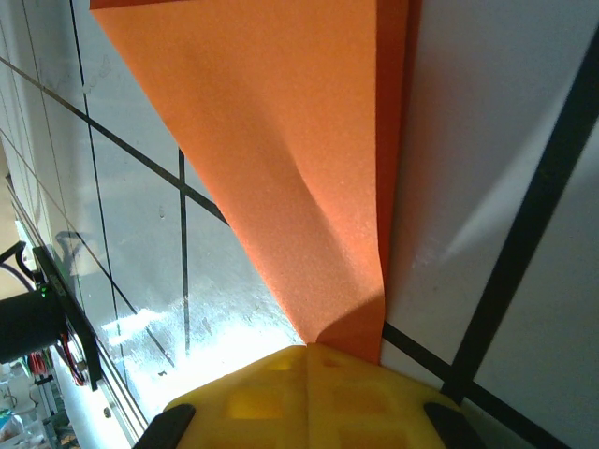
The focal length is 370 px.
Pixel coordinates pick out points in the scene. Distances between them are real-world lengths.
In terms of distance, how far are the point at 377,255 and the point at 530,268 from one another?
24 mm

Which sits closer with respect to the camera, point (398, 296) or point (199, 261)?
point (398, 296)

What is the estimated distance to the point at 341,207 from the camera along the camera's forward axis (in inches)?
2.72

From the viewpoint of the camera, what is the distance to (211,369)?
0.485ft

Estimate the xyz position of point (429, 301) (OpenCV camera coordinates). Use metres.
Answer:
(0.023, 0.013, 0.065)

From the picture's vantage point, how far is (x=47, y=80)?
9.03 inches

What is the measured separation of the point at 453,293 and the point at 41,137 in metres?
0.33

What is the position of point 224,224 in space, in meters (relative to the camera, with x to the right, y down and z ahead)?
(-0.023, -0.001, 0.112)

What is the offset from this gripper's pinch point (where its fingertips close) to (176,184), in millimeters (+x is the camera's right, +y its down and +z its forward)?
(-45, -50, 36)

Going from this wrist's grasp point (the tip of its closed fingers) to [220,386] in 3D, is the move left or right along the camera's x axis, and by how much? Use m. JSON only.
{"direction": "left", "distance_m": 0.017}

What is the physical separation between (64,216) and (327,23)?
0.31 m

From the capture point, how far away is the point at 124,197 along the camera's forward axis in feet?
0.57

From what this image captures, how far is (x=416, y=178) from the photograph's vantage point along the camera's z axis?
61mm

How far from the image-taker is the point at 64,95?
0.685ft

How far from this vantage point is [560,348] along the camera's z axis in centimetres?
5.1

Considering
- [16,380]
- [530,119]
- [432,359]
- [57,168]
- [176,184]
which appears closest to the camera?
[530,119]

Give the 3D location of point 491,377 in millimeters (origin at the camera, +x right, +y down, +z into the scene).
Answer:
(32, 24, 60)

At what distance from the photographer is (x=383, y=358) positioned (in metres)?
0.08

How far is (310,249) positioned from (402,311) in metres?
0.02

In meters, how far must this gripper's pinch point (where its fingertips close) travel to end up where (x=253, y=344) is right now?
0.03

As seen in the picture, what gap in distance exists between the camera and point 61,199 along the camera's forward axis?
0.29 meters

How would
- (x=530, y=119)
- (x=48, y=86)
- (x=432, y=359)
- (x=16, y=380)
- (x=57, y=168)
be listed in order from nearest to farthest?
1. (x=530, y=119)
2. (x=432, y=359)
3. (x=48, y=86)
4. (x=57, y=168)
5. (x=16, y=380)

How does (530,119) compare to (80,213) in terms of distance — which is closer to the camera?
(530,119)

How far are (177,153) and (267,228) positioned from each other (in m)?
0.06

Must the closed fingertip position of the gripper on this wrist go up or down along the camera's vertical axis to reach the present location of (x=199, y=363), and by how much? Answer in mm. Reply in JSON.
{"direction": "down", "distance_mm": 23}

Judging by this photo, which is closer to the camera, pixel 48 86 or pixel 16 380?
pixel 48 86

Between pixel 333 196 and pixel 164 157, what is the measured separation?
0.09m
